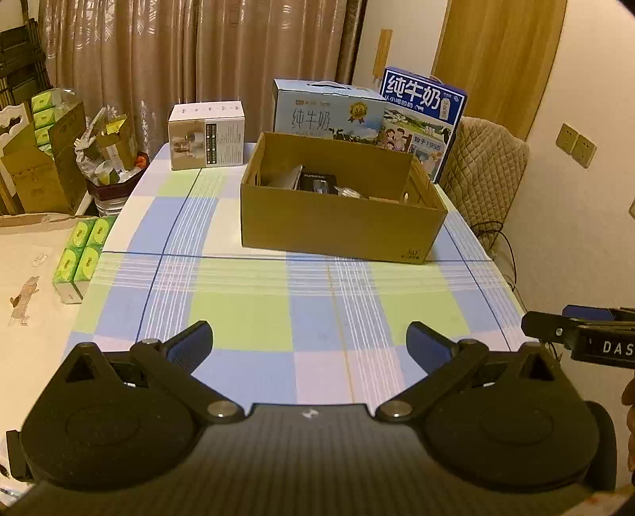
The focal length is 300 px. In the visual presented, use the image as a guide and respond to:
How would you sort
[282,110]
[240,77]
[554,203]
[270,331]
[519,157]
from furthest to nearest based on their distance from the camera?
[240,77] > [519,157] > [554,203] > [282,110] > [270,331]

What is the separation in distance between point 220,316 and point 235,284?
0.062 metres

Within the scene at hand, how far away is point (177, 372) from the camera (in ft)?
0.235

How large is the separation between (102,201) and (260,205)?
96.5 cm

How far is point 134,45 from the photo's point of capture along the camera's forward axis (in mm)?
1060

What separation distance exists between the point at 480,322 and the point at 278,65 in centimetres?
149.2

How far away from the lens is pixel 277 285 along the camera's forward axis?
456 millimetres

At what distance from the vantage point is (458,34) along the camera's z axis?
59.5 cm

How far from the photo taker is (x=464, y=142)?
0.795 m

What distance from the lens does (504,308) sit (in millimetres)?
472

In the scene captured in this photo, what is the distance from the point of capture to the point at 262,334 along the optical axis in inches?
15.32

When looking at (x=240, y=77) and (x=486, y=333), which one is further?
(x=240, y=77)

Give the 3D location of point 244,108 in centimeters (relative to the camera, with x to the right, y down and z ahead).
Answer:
(-35.5, -78.1, 145.4)

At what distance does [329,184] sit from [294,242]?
0.176 metres

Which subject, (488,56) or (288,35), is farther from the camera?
(288,35)

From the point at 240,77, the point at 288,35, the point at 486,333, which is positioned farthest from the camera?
the point at 240,77

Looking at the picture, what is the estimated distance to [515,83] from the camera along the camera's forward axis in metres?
0.696

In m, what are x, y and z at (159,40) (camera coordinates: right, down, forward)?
(-0.778, -1.094, 1.092)

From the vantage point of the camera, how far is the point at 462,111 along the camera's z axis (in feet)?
2.023

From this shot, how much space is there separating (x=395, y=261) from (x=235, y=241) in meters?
0.289

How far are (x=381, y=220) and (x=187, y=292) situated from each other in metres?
0.320

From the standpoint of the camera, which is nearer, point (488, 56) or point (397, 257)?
point (397, 257)

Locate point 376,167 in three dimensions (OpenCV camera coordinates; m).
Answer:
(0.145, -0.183, 0.615)
